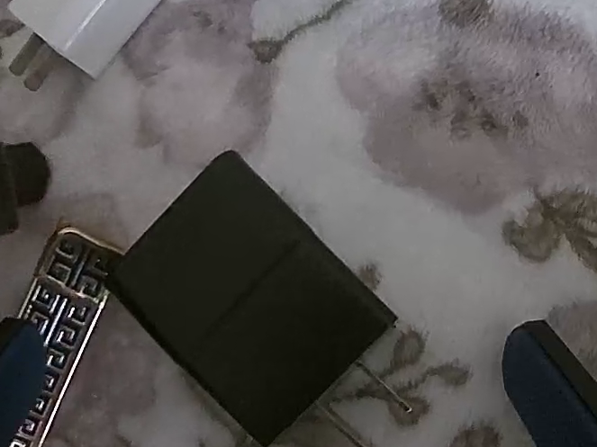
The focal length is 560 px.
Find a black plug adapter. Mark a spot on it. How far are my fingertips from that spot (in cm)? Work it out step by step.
Where the fingertips would meet: at (274, 313), depth ≈ 12.9 cm
Black plug adapter: at (231, 283), depth ≈ 11.1 cm
Ahead = object depth - fingertip depth = 11.1 - 12.9 = -1.8 cm
Right of the fingertips ≈ -0.9 cm
Down from the fingertips ≈ -1.1 cm
Total distance = sqrt(ahead^2 + right^2 + down^2) = sqrt((-1.8)^2 + (-0.9)^2 + (-1.1)^2) = 2.3 cm
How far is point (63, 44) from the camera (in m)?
0.158
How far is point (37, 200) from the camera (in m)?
0.167
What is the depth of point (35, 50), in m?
0.192
